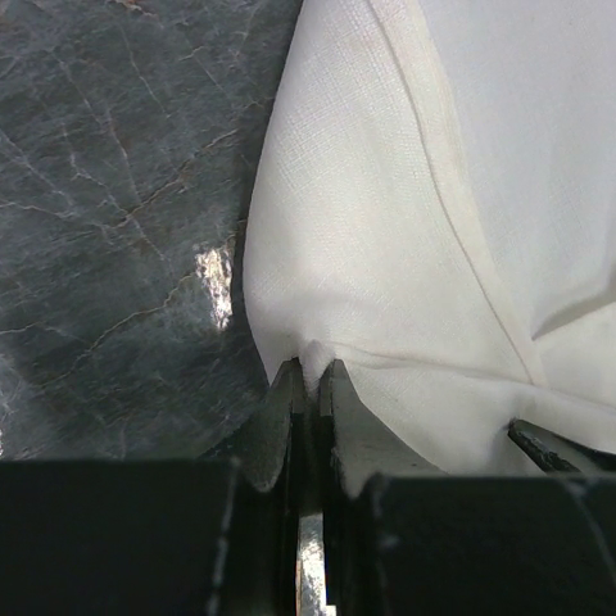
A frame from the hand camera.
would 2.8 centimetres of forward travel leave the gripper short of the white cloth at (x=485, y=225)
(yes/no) yes
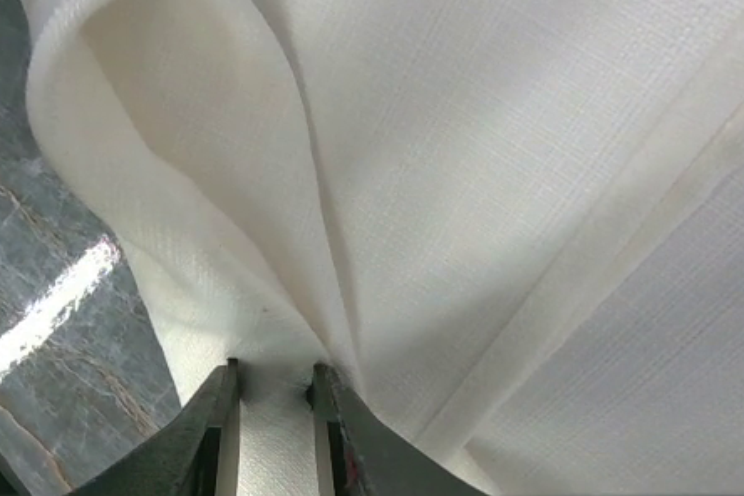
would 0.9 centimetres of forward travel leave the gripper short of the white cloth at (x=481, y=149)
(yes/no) yes
